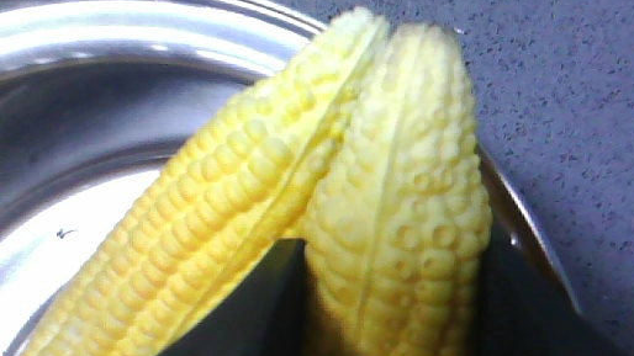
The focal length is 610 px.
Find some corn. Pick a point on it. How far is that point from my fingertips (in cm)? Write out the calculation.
Where the fingertips would meet: at (395, 287), depth ≈ 12.0 cm
Corn: at (396, 223), depth ≈ 10.9 cm
Forward = object depth - fingertip depth = 10.9 - 12.0 = -1.1 cm
Right of the fingertips ≈ 0.0 cm
Down from the fingertips ≈ -1.4 cm
Distance = sqrt(forward^2 + right^2 + down^2) = sqrt((-1.1)^2 + 0.0^2 + (-1.4)^2) = 1.8 cm
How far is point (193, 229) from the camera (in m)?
0.14
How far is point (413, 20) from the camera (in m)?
0.32
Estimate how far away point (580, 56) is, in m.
0.32
